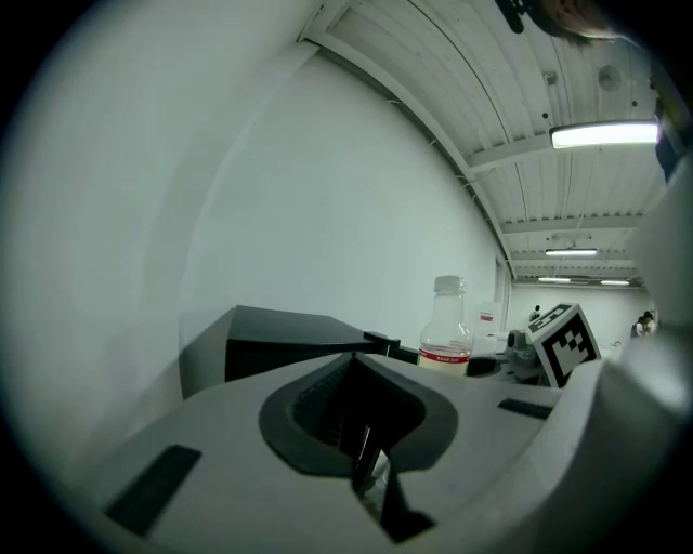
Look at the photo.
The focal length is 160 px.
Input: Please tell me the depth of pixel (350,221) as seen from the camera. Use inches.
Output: about 30.0 in
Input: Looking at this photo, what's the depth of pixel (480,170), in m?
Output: about 1.365 m
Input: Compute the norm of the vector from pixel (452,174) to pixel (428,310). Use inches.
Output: about 61.6 in
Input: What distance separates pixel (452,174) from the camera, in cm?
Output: about 151.2 cm
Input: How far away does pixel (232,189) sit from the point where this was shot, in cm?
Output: about 46.7 cm
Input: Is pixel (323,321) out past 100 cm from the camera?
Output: no
